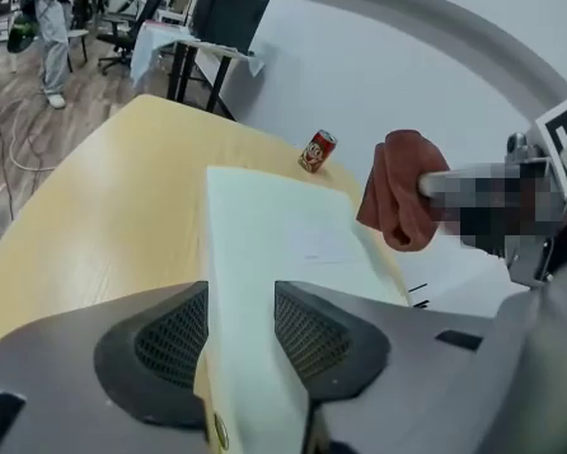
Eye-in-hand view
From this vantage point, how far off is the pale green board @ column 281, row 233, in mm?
Around 200 mm.
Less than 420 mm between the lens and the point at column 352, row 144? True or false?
False.
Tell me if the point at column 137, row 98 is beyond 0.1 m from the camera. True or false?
True.
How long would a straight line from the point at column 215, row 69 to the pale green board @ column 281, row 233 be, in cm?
Around 275.9 cm.
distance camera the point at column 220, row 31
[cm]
Around 76.6 cm.
